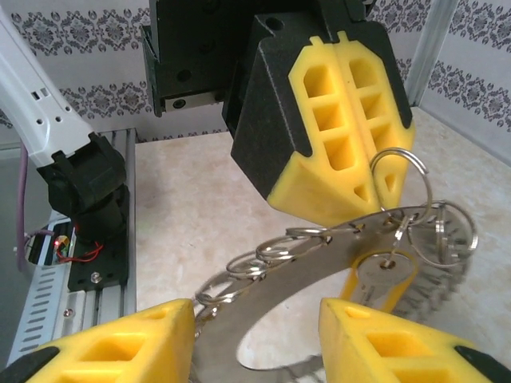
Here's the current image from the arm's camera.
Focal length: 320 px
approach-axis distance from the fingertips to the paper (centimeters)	Not in the image
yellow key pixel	column 387, row 281
